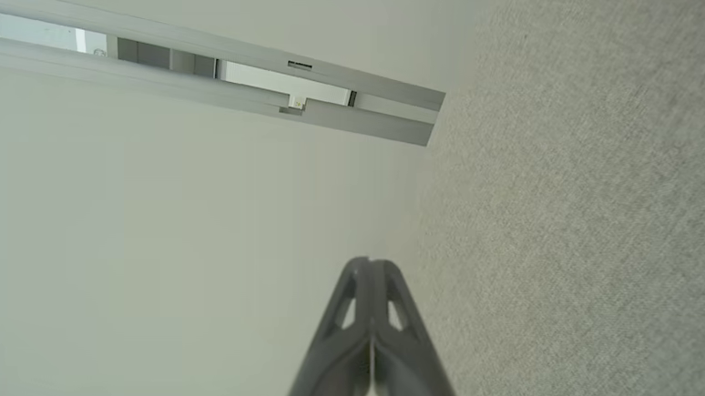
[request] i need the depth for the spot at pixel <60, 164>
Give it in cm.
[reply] 72.1 cm.
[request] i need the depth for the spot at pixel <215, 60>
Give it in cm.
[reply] 68.1 cm.
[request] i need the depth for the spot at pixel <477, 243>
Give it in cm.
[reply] 27.5 cm.
